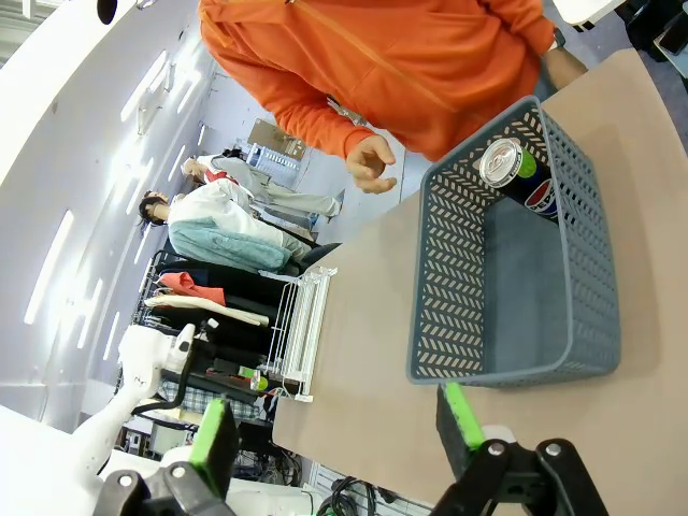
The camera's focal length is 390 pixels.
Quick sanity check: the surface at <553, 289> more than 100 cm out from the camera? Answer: no
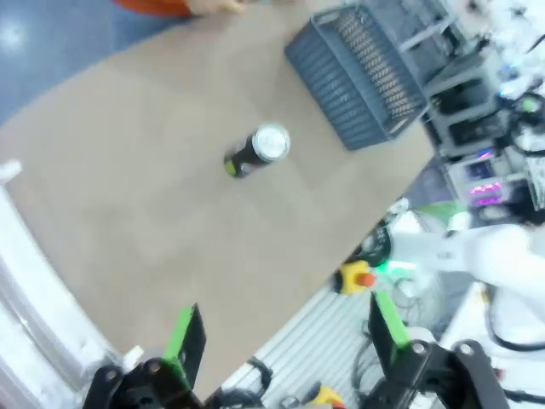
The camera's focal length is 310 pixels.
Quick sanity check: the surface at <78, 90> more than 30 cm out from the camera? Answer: yes
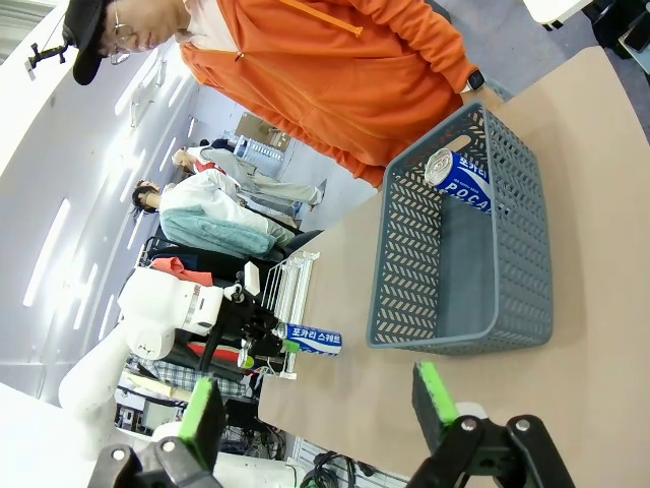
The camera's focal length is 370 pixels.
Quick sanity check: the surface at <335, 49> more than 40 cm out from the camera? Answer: yes
